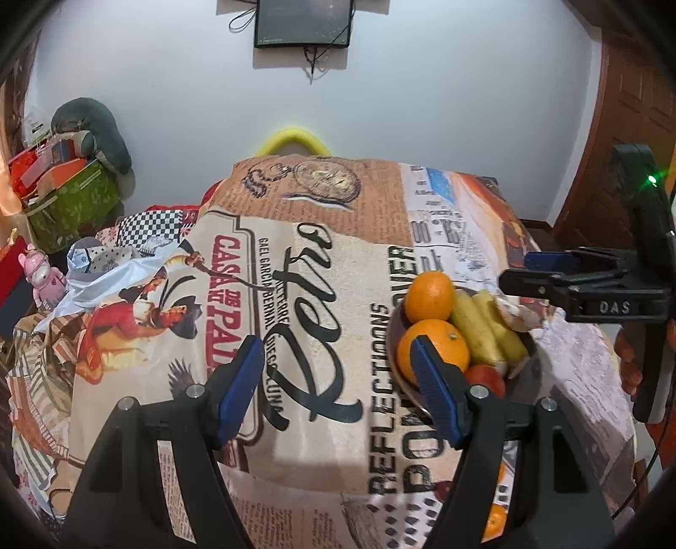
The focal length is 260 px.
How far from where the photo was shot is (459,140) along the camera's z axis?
3.925 feet

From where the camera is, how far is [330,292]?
0.997ft

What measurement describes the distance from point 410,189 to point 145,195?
1376 mm

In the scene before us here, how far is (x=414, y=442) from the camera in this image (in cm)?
18.4

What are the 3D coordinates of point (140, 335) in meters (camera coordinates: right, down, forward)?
(-0.190, 0.061, 0.190)

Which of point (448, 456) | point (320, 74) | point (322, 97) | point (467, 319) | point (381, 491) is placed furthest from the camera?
point (322, 97)

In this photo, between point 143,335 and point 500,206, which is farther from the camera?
point 500,206

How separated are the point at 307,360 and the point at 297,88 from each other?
3.775ft

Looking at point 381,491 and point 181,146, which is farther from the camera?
point 181,146

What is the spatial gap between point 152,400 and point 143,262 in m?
0.358

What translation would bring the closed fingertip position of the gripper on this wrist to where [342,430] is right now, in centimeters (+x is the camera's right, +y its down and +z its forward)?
(0.3, 9.8, 6.0)

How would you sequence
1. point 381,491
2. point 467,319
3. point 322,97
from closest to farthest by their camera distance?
1. point 381,491
2. point 467,319
3. point 322,97

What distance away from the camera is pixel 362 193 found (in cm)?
46.7

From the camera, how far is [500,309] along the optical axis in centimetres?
23.9

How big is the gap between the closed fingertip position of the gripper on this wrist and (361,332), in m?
0.144

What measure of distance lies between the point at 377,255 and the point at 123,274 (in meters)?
0.468

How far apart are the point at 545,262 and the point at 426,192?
0.349 metres

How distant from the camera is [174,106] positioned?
841mm

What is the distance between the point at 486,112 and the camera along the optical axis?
3.533 feet

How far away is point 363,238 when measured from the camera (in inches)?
15.18

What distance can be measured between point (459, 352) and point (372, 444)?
0.107 meters

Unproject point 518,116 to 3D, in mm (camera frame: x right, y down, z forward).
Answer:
(1092, -946, 1083)

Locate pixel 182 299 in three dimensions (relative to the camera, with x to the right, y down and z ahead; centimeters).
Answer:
(-16.6, 2.9, 23.9)

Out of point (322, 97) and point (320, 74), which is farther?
point (322, 97)

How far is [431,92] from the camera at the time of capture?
3.280 ft

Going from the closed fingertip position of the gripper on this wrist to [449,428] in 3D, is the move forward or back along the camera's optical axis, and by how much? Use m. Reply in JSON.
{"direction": "back", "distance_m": 0.064}

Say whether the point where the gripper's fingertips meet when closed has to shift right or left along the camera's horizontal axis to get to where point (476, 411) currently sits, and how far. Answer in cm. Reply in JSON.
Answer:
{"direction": "right", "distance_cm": 4.5}
